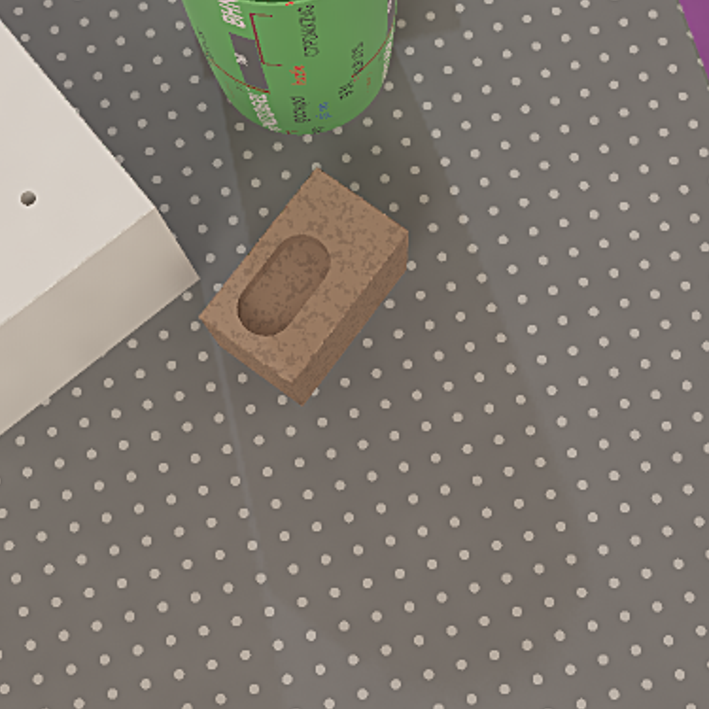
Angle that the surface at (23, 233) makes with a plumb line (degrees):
90 deg
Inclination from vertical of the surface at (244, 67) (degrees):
1 deg
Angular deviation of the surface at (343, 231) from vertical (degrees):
90 deg
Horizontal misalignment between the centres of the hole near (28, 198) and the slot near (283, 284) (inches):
3 inches
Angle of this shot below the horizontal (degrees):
78 deg
